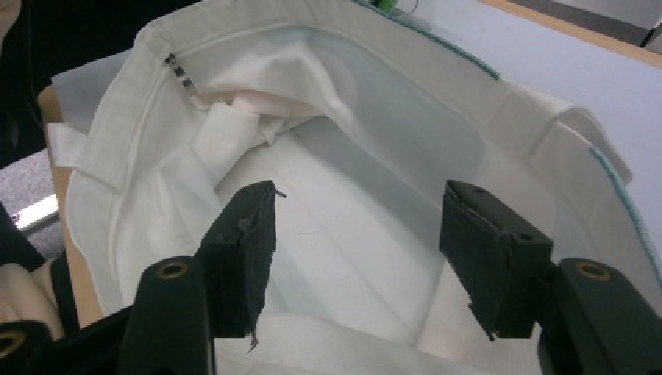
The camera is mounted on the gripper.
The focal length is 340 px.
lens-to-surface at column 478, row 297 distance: 7.9 cm
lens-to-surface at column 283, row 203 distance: 26.9 cm
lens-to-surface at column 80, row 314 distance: 25.2 cm
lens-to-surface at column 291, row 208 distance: 26.6 cm
